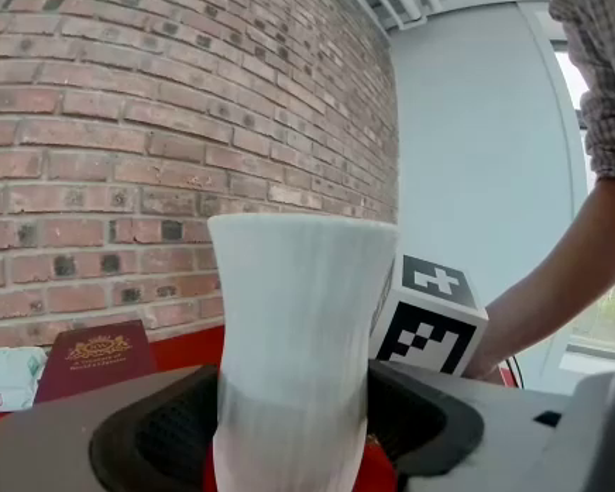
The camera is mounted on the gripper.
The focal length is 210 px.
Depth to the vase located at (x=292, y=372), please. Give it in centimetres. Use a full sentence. The distance between the lens and the vase located at (x=292, y=372) is 5.9 centimetres.
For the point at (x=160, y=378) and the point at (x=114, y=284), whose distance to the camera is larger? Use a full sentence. When the point at (x=160, y=378) and the point at (x=114, y=284) are compared by camera distance, the farther is the point at (x=114, y=284).
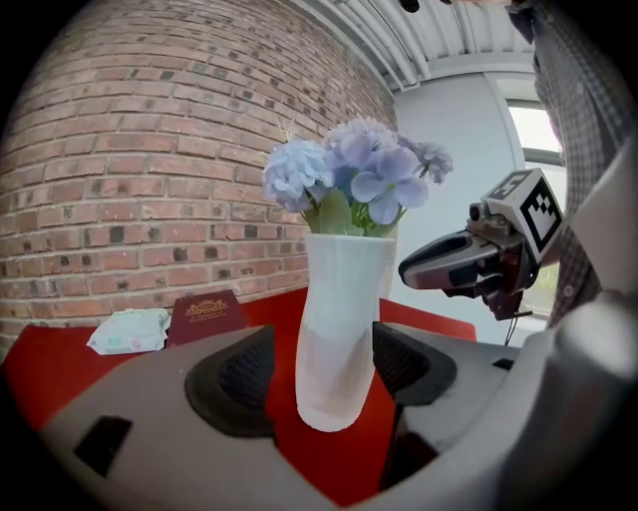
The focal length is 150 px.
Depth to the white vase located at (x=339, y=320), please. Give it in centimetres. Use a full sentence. The distance between the lens and the white vase located at (x=339, y=320) is 10.7 centimetres.
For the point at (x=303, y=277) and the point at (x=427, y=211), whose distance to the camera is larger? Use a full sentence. When the point at (x=303, y=277) and the point at (x=427, y=211) are compared by camera distance, the farther is the point at (x=427, y=211).
